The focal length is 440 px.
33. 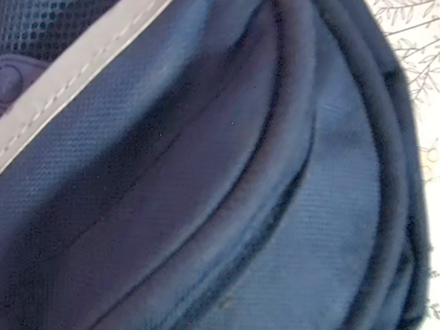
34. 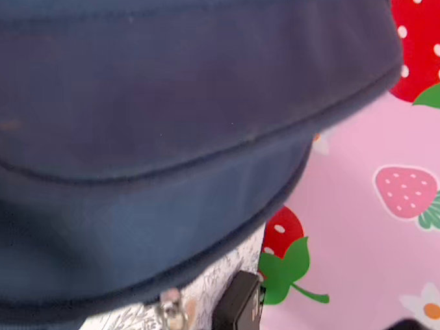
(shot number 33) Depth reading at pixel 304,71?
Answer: 9.0 cm
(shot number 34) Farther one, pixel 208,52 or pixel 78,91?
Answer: Pixel 208,52
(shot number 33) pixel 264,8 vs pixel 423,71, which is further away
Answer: Pixel 423,71
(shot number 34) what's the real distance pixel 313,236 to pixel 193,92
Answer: 70.2 cm
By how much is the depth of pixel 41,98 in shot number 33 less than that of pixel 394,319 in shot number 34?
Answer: 64.2 cm
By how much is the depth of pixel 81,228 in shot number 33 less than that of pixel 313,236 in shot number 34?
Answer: 67.2 cm
